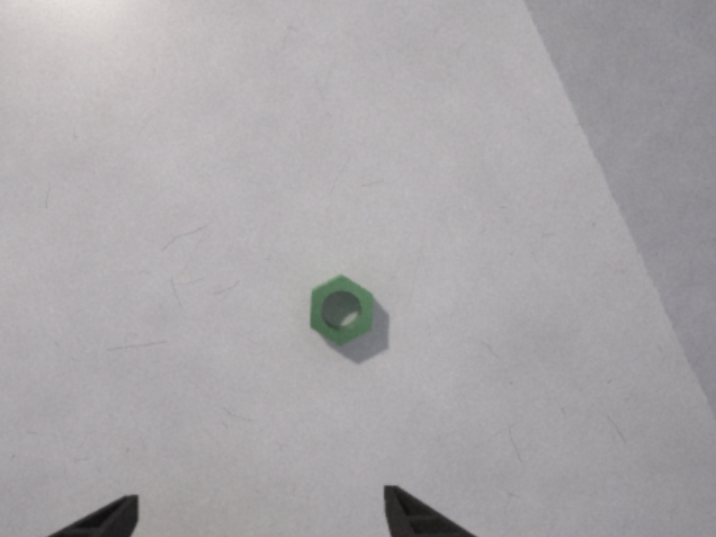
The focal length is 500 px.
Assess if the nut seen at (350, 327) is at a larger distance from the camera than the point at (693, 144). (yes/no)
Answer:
No.
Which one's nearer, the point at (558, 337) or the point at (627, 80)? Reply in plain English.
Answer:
Looks like the point at (558, 337).
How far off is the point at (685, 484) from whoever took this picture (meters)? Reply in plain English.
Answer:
Looks like 0.24 m.
